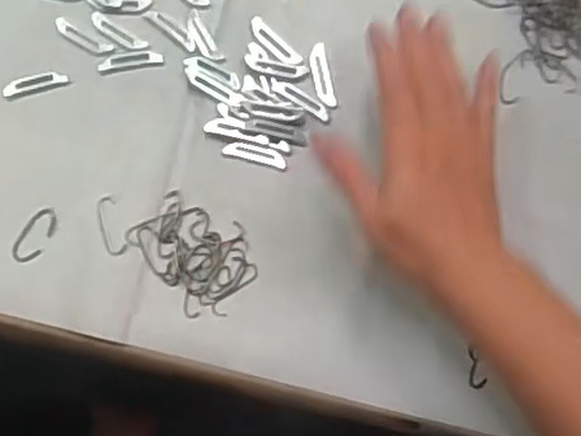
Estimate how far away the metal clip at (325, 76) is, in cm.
45.6
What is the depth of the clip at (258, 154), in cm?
45.6
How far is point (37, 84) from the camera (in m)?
0.46
